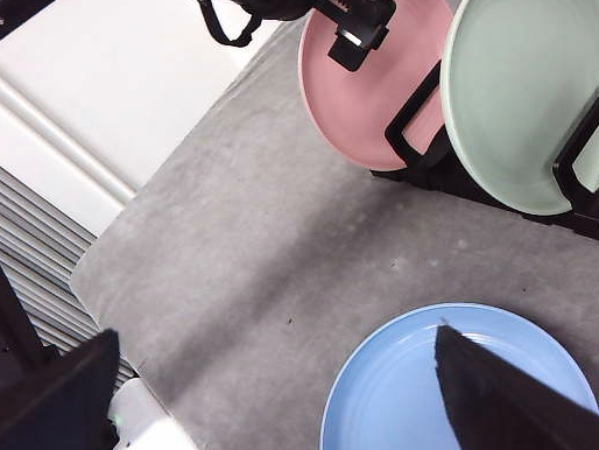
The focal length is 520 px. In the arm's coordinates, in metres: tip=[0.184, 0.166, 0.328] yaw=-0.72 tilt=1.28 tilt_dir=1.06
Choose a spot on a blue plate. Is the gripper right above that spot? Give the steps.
Blue plate: pixel (396, 407)
Spot straight below the gripper: below the picture
Gap right in the picture ≈ -0.084 m
Gap up in the picture ≈ 0.144 m
Picture right, in the arm's axes = (cos(yaw), sin(yaw)) = (cos(-0.72), sin(-0.72)) = (0.752, -0.659)
Picture up, in the arm's axes = (-sin(yaw), cos(yaw)) = (0.659, 0.752)
Move = gap right × picture right + gap up × picture up = -0.084 × (0.752, -0.659) + 0.144 × (0.659, 0.752) = (0.032, 0.164) m
New position = tip + move = (0.184, 0.166) + (0.032, 0.164) = (0.216, 0.330) m
Length of the move = √(0.032² + 0.164²) = 0.167 m
Lined up (within 0.02 m)? 0.167 ≥ 0.02, so no
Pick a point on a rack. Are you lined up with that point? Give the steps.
Rack: pixel (586, 203)
Spot straight below the gripper: below the picture
Gap right in the picture ≈ 0.109 m
Gap up in the picture ≈ 0.244 m
Picture right, in the arm's axes = (cos(yaw), sin(yaw)) = (cos(-0.72), sin(-0.72)) = (0.752, -0.659)
Picture up, in the arm's axes = (-sin(yaw), cos(yaw)) = (0.659, 0.752)
Move = gap right × picture right + gap up × picture up = 0.109 × (0.752, -0.659) + 0.244 × (0.659, 0.752) = (0.243, 0.112) m
New position = tip + move = (0.184, 0.166) + (0.243, 0.112) = (0.427, 0.278) m
Length of the move = √(0.243² + 0.112²) = 0.268 m
Lined up (within 0.02 m)? 0.268 ≥ 0.02, so no
